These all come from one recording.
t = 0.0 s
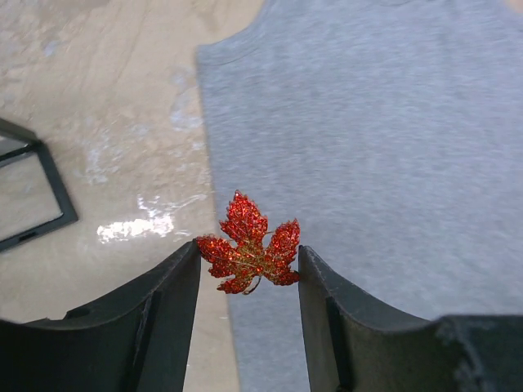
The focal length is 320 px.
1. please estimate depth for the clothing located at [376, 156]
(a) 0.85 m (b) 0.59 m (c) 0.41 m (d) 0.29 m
d
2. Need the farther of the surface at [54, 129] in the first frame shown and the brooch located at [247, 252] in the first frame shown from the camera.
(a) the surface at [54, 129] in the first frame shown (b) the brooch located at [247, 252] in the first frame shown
a
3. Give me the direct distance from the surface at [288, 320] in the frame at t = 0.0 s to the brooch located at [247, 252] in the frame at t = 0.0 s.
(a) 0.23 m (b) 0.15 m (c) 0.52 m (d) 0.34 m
b
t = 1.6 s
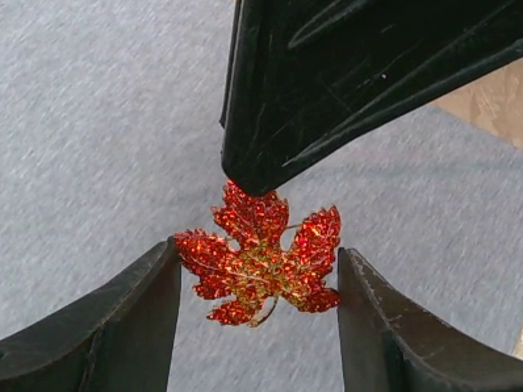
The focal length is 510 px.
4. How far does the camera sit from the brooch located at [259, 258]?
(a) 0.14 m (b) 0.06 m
a
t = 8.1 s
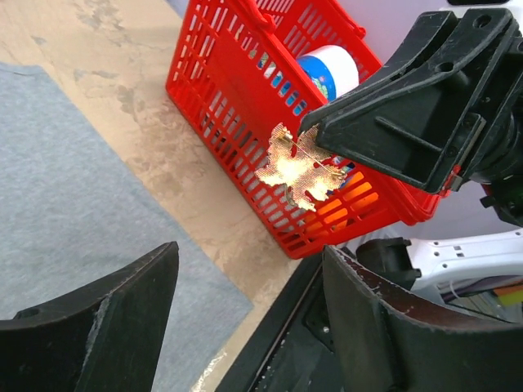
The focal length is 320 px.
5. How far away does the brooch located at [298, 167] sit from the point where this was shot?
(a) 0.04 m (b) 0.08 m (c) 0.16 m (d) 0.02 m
c
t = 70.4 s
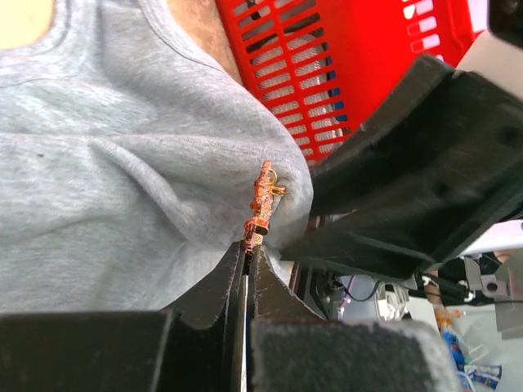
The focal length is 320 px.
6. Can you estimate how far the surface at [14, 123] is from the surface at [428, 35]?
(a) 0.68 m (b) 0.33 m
b
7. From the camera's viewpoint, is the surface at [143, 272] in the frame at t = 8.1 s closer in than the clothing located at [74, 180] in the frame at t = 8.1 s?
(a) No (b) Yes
b
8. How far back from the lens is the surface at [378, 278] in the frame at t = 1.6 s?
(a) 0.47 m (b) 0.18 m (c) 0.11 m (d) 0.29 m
c
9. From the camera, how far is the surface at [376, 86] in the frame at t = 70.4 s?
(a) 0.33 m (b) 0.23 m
a
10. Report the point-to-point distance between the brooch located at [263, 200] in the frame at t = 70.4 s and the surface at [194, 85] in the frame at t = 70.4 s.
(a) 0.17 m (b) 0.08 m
b
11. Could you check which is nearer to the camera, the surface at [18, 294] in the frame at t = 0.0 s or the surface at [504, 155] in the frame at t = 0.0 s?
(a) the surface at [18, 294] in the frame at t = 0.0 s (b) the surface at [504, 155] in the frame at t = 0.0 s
a
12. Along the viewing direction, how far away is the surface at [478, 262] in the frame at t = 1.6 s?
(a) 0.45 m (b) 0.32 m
b
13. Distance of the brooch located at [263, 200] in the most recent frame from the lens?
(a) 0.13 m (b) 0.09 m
a
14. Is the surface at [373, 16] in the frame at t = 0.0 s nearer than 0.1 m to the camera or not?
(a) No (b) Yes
a
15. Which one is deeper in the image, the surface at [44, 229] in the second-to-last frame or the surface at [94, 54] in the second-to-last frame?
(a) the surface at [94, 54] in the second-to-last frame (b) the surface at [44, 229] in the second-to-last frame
a
